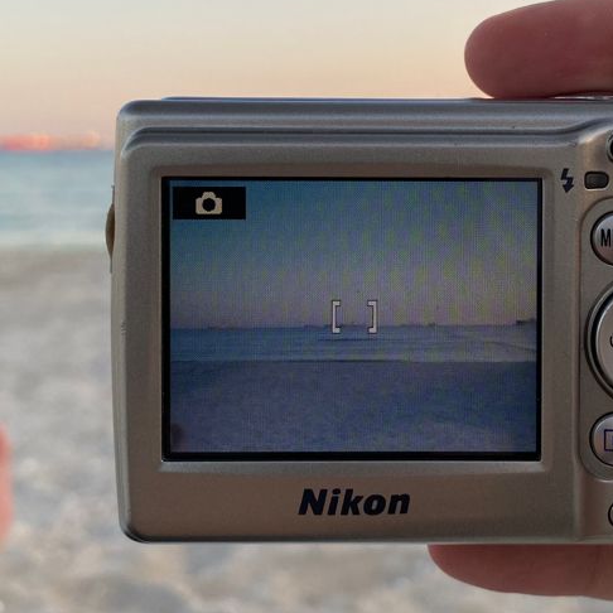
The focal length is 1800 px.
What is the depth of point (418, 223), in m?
0.250
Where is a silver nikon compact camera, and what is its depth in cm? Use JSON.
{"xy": [435, 319], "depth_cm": 25.0}
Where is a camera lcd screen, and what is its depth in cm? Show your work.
Position in the image: (351, 317)
Opposite edges: (165, 317), (537, 321)
Size in the image = sqrt((537 - 165)^2 + (321 - 317)^2) = 372 px
Physical size: about 5.2 cm
Distance = focal length * physical size / size in the image = 1800 * 5.2 / 372 = 25.2 cm
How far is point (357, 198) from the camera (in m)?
0.250
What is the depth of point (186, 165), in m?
0.249
